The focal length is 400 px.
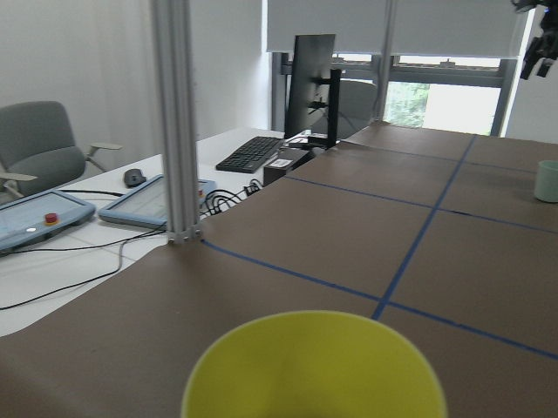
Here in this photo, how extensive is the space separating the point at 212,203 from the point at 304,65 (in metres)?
0.570

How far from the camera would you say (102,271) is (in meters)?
0.835

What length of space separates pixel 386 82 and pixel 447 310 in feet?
4.145

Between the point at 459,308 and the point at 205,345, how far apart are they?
0.365 m

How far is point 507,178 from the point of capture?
108.5 cm

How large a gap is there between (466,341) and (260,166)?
1044 millimetres

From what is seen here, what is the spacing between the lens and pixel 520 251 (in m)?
0.746

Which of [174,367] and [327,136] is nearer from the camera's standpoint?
[174,367]

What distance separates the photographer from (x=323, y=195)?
975 mm

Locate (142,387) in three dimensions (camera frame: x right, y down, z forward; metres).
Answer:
(-0.153, 0.200, 0.454)

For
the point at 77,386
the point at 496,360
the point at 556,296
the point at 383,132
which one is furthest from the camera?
the point at 383,132

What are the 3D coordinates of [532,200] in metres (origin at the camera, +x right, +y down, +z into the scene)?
(0.602, -0.024, 0.959)

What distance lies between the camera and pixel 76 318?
0.559 meters

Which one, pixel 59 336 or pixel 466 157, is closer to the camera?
pixel 59 336

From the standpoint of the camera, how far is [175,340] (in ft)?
1.723

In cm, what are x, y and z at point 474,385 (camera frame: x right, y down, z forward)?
(22.5, 20.1, 46.4)

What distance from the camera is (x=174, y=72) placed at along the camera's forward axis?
0.633 m

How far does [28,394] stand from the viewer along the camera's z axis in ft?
1.450

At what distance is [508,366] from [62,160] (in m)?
2.159

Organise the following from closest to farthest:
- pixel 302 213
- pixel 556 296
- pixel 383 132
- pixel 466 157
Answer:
pixel 556 296 → pixel 302 213 → pixel 466 157 → pixel 383 132

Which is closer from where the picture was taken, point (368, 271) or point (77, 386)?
point (77, 386)

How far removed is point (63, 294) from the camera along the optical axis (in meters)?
0.757

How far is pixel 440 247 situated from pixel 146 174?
99.9 cm
